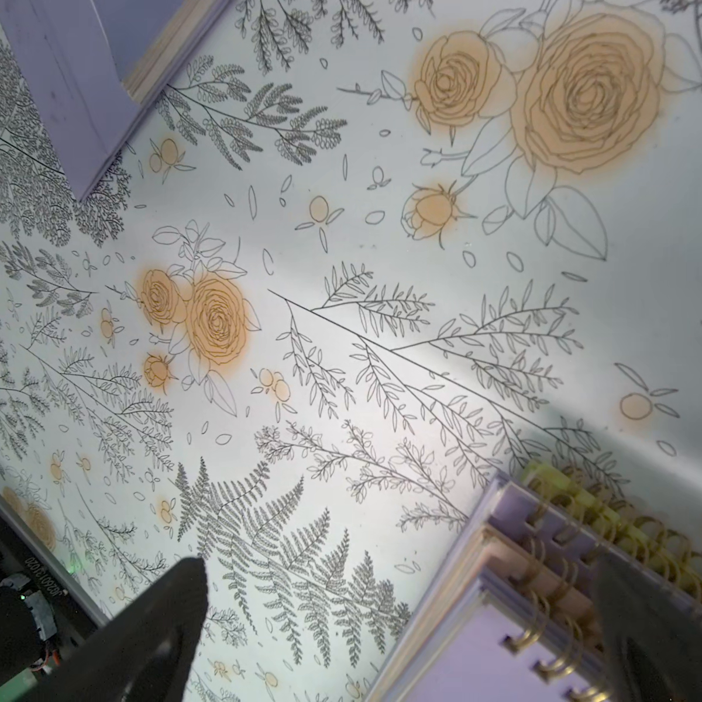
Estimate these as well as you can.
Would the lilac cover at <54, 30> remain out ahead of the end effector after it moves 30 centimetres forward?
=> no
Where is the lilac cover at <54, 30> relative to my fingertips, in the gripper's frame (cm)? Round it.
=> The fingertips will meet the lilac cover at <54, 30> after a gripper-frame move of 18 centimetres to the left, 14 centimetres up and 19 centimetres forward.
